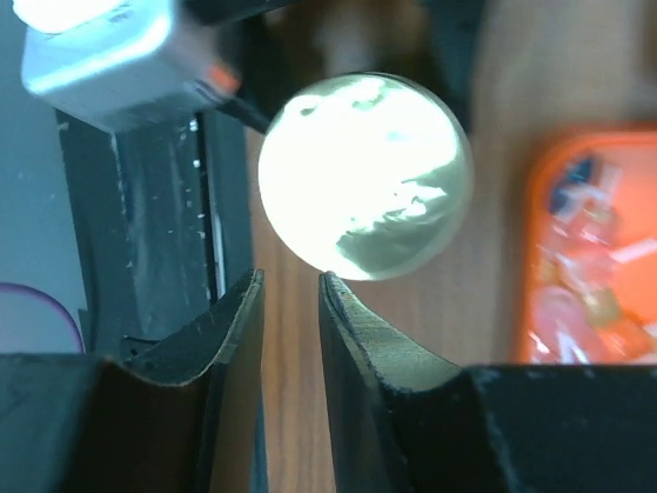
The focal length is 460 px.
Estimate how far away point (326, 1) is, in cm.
23.5
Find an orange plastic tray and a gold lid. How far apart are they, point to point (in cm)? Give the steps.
Orange plastic tray: at (594, 193), depth ≈ 20.8 cm
Gold lid: at (367, 168), depth ≈ 17.9 cm
Difference across the image ≈ 10.8 cm
Depth difference = 20.8 − 17.9 = 2.9 cm
Straight-line distance = √(difference across the image² + depth difference²) = √(10.8² + 2.9²) = 11.2 cm
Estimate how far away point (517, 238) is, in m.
0.23
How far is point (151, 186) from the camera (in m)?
0.31
